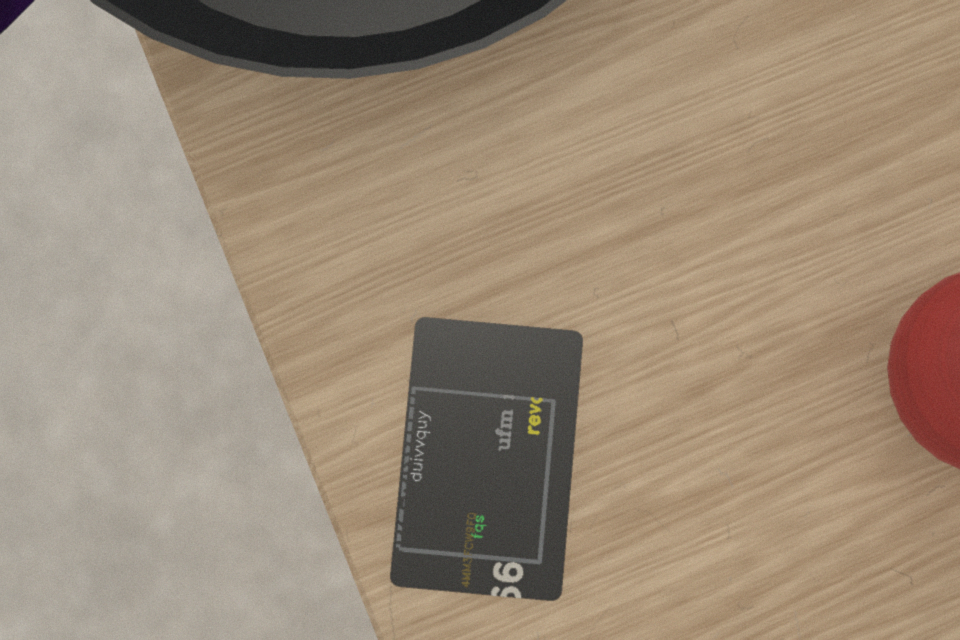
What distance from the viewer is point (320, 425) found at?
24.25 inches

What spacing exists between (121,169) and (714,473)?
1000 mm

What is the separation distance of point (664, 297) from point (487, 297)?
57 mm

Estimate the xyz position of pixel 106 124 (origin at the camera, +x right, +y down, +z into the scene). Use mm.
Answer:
(-296, -155, 1539)

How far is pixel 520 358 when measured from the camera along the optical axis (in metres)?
0.619

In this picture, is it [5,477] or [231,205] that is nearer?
[231,205]

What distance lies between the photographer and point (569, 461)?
24.14 inches

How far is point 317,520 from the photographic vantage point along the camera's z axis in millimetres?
1483

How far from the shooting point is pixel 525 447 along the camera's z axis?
0.614m

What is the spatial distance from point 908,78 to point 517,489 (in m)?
0.186

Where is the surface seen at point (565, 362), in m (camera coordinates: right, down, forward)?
(0.027, 0.014, 0.619)

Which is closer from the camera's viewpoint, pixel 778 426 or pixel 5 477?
pixel 778 426

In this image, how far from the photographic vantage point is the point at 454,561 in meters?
0.608

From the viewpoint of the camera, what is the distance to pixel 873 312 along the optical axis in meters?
0.622

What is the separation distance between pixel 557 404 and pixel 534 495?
0.098ft

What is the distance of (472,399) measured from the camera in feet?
2.023
